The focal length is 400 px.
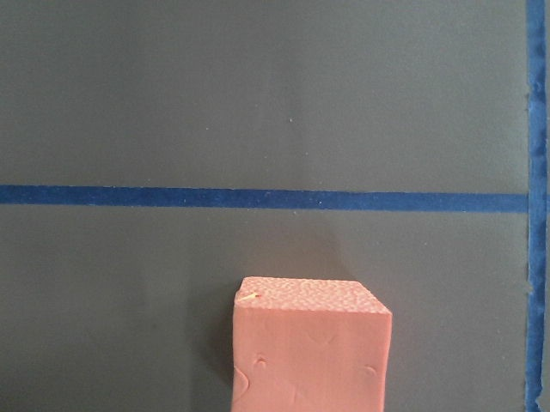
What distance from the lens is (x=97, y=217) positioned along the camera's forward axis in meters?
0.21

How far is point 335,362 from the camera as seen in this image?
15.1 cm

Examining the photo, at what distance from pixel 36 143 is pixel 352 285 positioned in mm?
178

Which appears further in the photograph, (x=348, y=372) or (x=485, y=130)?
(x=485, y=130)

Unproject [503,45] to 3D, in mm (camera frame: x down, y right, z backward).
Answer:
(-86, 120, -209)

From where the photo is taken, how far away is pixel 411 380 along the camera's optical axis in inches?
8.29

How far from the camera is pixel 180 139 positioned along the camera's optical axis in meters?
0.21

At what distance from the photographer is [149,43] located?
8.14 inches

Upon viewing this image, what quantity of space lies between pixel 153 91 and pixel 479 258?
192 millimetres

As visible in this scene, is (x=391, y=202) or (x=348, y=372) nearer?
(x=348, y=372)

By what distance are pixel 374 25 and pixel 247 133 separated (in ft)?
0.28

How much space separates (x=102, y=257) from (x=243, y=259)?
73 millimetres

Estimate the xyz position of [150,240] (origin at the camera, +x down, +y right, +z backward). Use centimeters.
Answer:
(1.7, -6.5, -20.8)

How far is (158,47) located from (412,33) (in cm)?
13.2

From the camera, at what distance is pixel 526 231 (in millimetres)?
210

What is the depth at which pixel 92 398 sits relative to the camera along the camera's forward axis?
0.21 m

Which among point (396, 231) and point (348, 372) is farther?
point (396, 231)

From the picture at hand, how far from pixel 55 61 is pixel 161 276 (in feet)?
0.41

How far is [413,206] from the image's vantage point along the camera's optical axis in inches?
8.25

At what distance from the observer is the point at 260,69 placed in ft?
0.68

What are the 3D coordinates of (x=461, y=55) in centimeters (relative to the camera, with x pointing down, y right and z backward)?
(-8.0, 9.7, -20.9)
